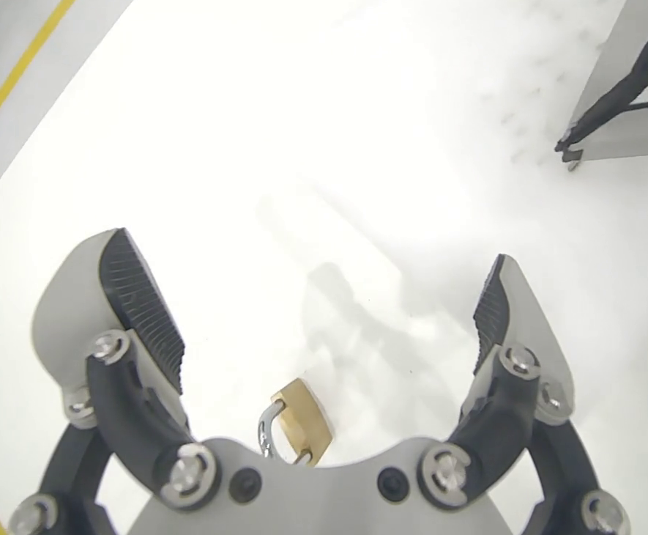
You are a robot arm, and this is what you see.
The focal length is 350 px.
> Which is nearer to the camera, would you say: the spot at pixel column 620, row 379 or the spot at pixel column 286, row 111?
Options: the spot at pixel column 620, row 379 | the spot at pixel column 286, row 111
the spot at pixel column 620, row 379
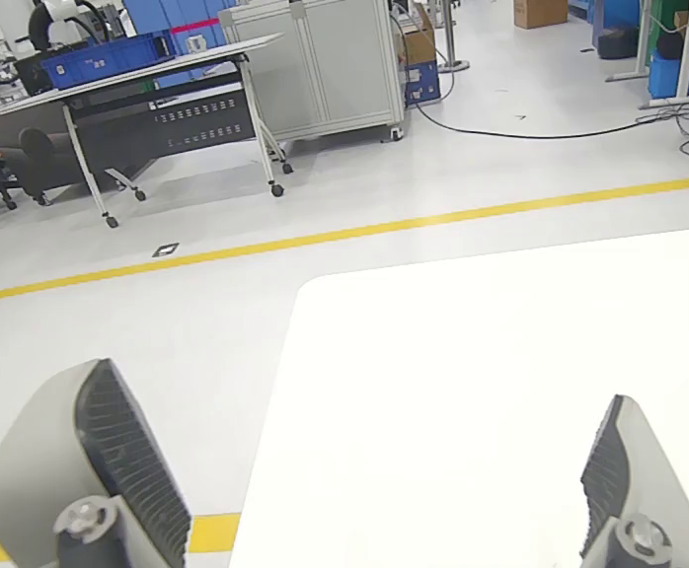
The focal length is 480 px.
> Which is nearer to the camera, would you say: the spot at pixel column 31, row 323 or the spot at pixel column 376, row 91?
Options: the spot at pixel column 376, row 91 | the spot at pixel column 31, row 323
the spot at pixel column 31, row 323
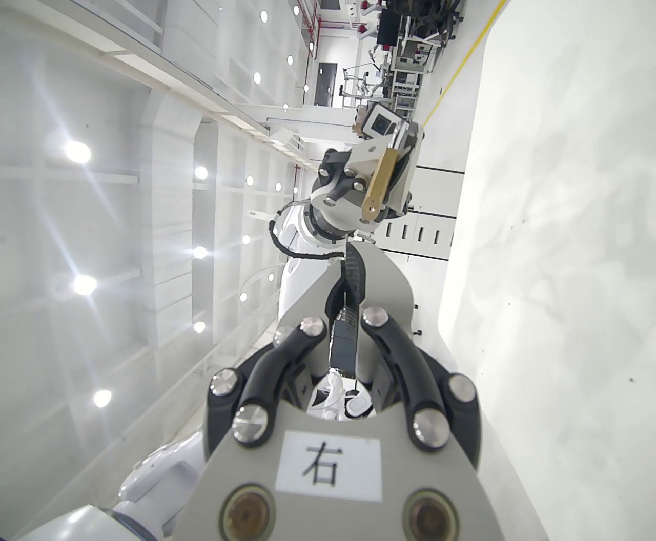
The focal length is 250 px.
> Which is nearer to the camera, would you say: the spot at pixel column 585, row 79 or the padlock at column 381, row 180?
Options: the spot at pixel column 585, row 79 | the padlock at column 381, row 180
the padlock at column 381, row 180
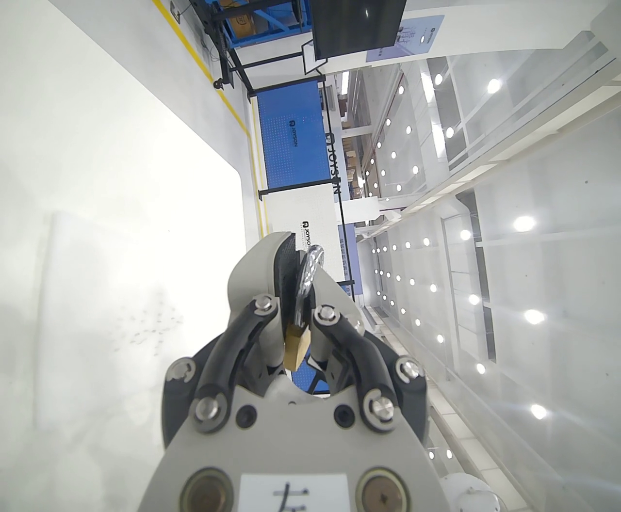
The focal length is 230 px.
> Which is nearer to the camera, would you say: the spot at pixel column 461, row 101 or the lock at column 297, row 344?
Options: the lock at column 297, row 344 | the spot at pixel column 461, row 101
the lock at column 297, row 344
